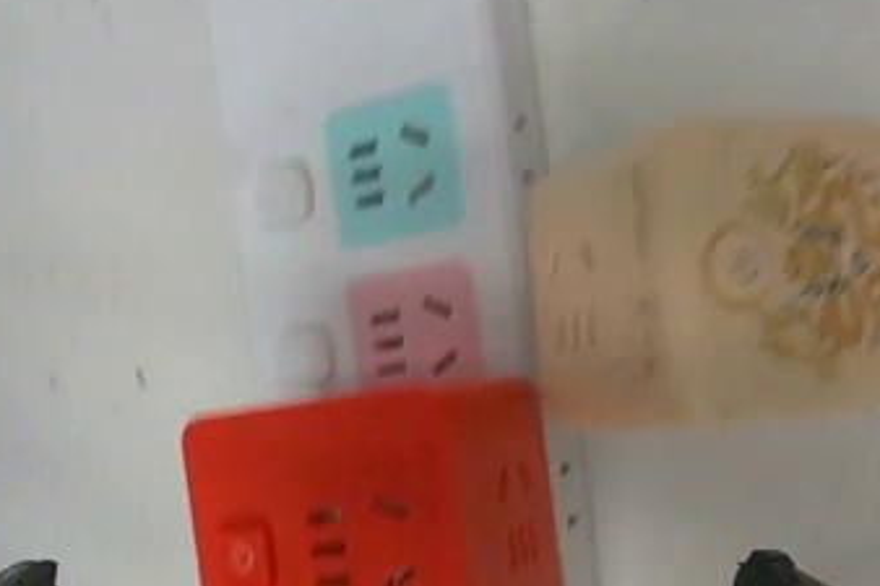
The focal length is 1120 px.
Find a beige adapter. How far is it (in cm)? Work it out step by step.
Pixel: (719, 272)
Endpoints: (710, 119), (732, 423)
Size in pixels = sqrt((732 - 710)^2 + (423 - 119)^2) = 305 px
Real size ≈ 5.4 cm
Distance = focal length * real size / size in pixels = 1120 * 5.4 / 305 = 19.8 cm
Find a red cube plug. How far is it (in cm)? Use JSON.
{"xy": [371, 537], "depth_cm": 21.5}
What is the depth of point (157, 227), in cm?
34.0
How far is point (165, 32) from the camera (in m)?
0.33
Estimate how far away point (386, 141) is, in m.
0.27
